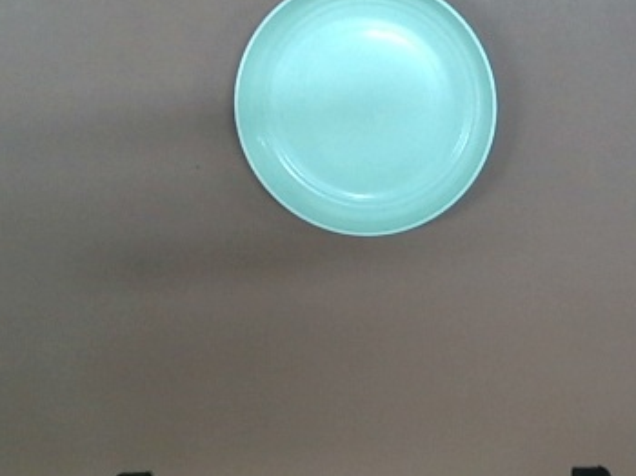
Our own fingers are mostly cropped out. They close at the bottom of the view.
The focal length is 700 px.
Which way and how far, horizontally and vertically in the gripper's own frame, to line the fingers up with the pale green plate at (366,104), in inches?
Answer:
1.2 inches to the left, 3.7 inches up
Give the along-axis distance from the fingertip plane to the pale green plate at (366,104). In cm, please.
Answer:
around 39.9 centimetres
